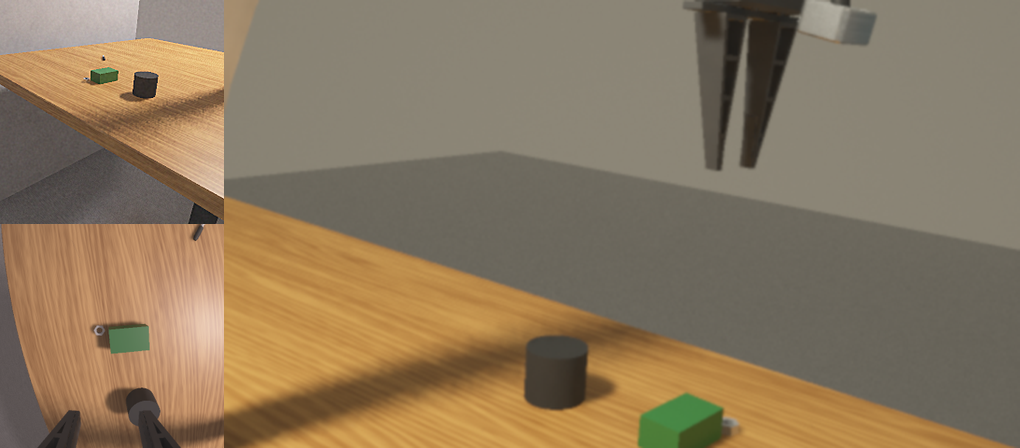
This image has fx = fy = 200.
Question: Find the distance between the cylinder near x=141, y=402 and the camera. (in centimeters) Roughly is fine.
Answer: 31 cm

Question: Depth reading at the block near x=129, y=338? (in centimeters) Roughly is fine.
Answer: 30 cm

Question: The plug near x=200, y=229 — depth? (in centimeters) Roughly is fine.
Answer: 29 cm

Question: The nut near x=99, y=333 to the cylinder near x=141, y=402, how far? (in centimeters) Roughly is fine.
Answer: 13 cm

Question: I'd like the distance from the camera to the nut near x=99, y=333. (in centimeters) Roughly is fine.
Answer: 32 cm

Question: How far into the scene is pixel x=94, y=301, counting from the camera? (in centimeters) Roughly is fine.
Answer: 32 cm

